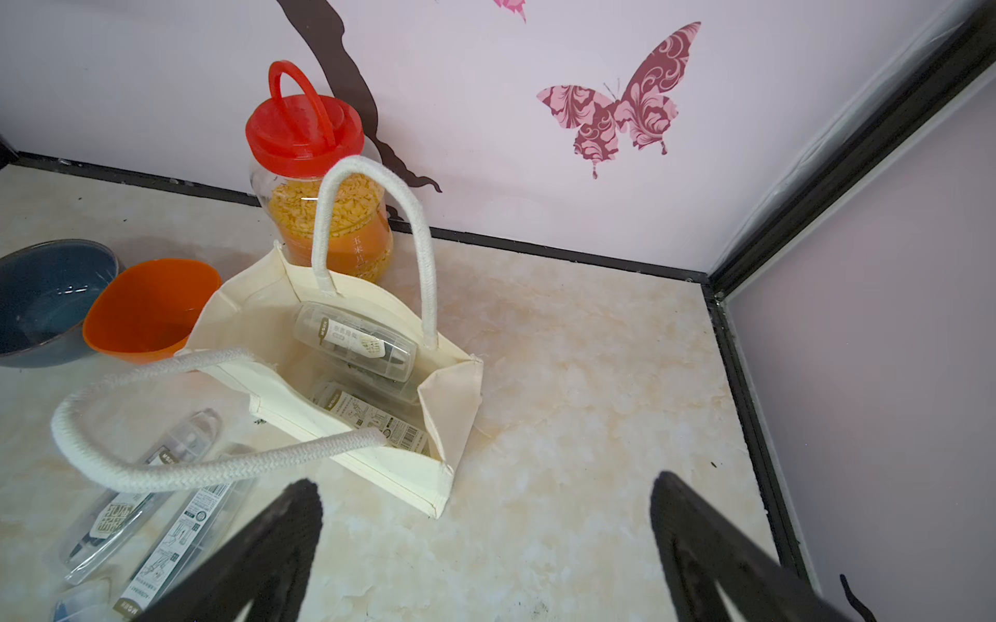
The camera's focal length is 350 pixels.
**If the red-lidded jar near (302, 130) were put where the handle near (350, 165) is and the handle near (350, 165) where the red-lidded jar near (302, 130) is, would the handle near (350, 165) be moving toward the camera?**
no

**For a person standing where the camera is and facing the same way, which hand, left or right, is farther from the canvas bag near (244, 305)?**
right

